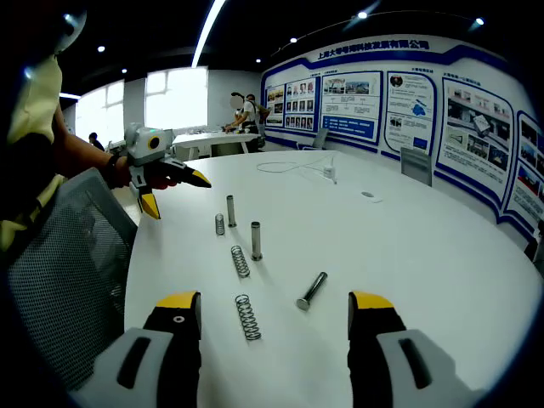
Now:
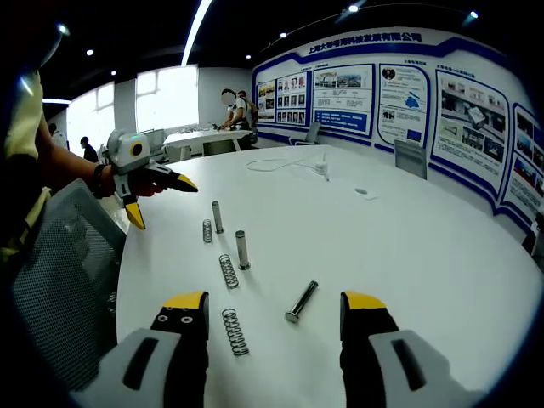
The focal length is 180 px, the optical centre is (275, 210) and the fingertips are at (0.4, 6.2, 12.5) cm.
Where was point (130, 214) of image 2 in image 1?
[145, 204]
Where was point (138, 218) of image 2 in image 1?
[153, 207]
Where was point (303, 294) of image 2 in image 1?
[312, 284]
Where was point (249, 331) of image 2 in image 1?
[261, 317]
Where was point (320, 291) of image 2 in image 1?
[328, 283]
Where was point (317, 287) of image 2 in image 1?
[326, 278]
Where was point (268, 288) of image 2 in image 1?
[279, 278]
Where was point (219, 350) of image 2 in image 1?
[230, 337]
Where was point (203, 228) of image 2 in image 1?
[215, 221]
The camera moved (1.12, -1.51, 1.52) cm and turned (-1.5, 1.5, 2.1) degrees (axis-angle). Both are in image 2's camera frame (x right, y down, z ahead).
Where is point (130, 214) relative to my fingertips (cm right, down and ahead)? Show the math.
In image 1: (145, 204)
Lens distortion: too large to triangulate
Estimated depth ≈ 20.1 cm
Right of the camera ≈ -21.3 cm
Down from the camera ≈ 0.6 cm
From the fingertips = (right, down, depth) - fingertips = (-21.3, 0.6, 20.1) - (0.4, 6.2, 12.5) = (-21.7, -5.6, 7.6) cm
Between the fingers? no
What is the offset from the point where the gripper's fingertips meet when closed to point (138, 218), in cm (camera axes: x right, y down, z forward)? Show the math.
In image 1: (153, 207)
Lens distortion: too large to triangulate
Estimated depth ≈ 20.3 cm
Right of the camera ≈ -19.7 cm
Down from the camera ≈ 1.0 cm
From the fingertips = (right, down, depth) - fingertips = (-19.7, 1.0, 20.3) - (0.4, 6.2, 12.5) = (-20.1, -5.2, 7.8) cm
Between the fingers? no
